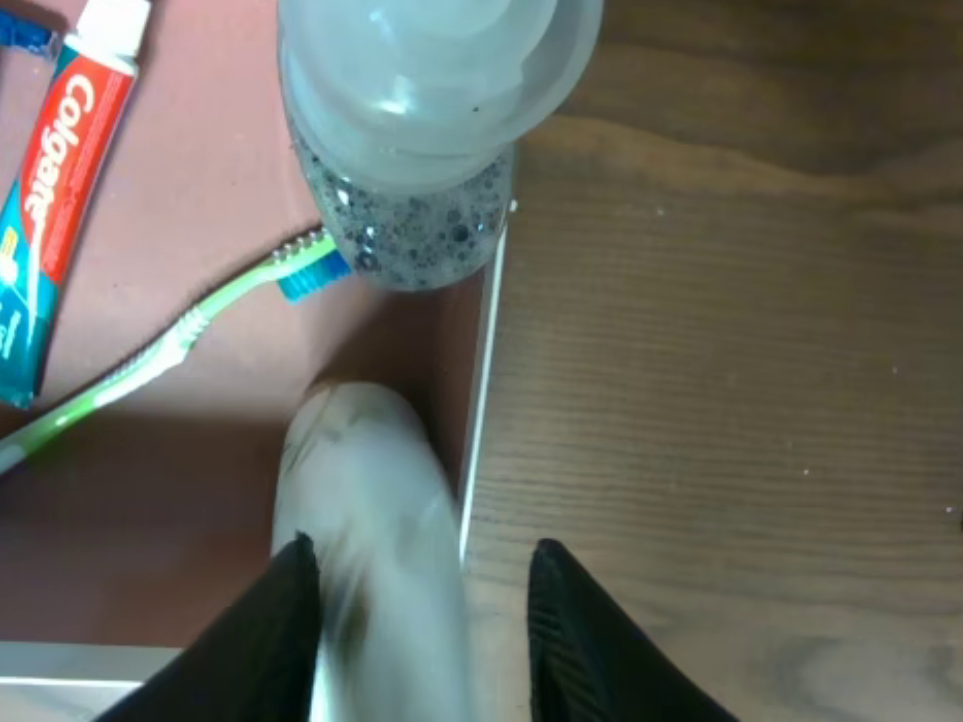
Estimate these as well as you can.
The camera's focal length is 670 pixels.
Which way should the end effector shift to line up with the container near column 87, row 564, left or right? Answer: left
The container near column 87, row 564: still ahead of the fingertips after they advance 23 centimeters in the direction they face? (yes/no) Answer: no
fingertips—the bottle near column 432, row 64 distance (centimeters)? Round it. Answer: roughly 7 centimeters
